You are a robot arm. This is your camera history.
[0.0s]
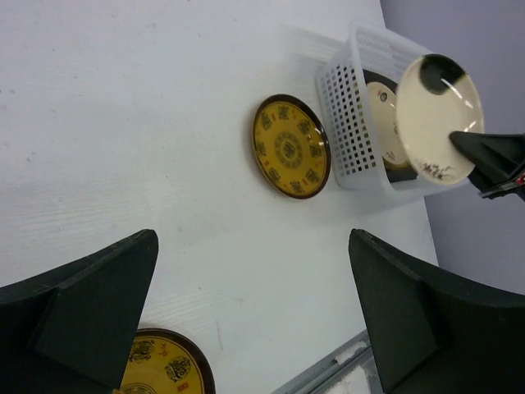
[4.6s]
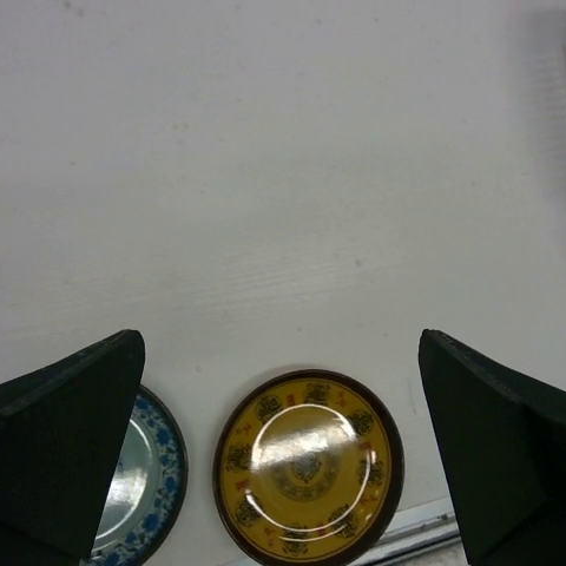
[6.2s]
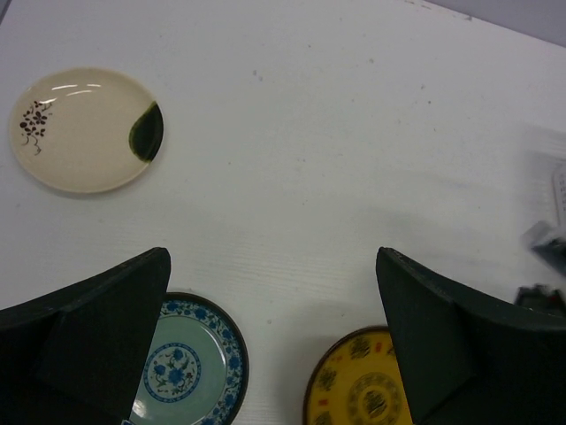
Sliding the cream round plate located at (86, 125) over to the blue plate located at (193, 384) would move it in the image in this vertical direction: down.
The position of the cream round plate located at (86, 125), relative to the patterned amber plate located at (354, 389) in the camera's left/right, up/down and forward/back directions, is 11.5 inches to the left, 11.1 inches up and 0.4 inches forward.
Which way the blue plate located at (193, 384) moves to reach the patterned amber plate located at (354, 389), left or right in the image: right.
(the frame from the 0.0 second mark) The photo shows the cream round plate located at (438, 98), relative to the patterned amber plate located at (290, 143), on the right.
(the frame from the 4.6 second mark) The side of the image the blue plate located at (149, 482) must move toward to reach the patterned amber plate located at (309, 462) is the right.
